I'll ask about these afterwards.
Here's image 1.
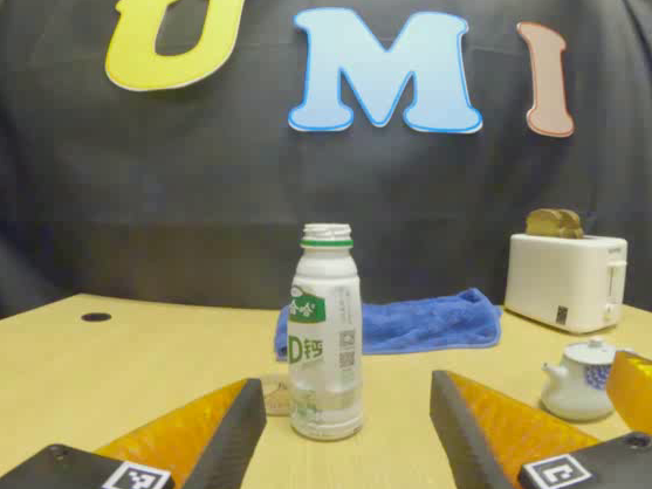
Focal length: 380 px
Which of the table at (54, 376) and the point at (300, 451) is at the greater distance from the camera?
The table at (54, 376)
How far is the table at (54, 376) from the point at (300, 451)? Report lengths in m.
About 0.311m
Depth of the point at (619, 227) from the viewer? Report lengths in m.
About 0.642m
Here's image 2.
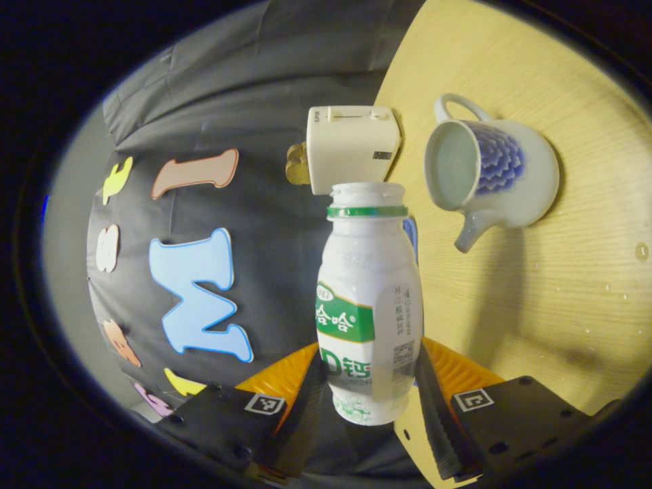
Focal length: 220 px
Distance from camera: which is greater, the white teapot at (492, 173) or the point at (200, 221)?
The point at (200, 221)
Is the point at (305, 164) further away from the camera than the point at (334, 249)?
Yes
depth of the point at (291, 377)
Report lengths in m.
About 0.090m
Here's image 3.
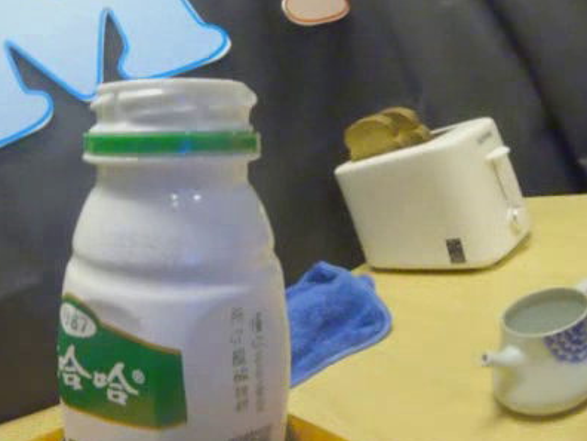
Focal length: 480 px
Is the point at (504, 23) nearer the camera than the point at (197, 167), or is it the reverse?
The point at (197, 167)
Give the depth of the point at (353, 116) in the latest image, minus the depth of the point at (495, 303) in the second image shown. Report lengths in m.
0.539m
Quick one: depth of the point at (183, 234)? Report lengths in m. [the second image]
About 0.509m
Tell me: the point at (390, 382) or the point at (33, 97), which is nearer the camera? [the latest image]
The point at (390, 382)
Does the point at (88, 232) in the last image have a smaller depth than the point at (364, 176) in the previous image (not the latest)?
Yes
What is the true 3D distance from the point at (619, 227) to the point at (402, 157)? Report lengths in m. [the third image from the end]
About 0.530m
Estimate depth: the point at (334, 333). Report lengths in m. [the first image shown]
About 0.264m
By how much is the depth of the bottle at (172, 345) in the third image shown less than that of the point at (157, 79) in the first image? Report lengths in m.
0.537m
